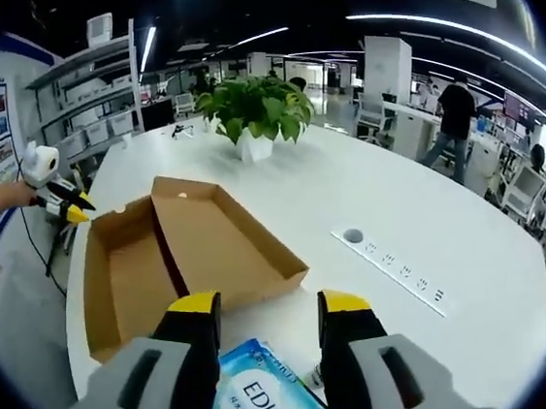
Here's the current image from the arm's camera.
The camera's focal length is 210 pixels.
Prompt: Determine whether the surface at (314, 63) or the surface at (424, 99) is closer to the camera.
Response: The surface at (424, 99).

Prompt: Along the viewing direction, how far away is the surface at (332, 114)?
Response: About 15.2 feet.

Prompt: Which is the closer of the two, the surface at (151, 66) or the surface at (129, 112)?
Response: The surface at (129, 112).

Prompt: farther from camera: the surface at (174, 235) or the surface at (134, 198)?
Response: The surface at (134, 198).

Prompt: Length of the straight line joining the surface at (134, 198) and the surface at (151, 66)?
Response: About 21.6 feet.

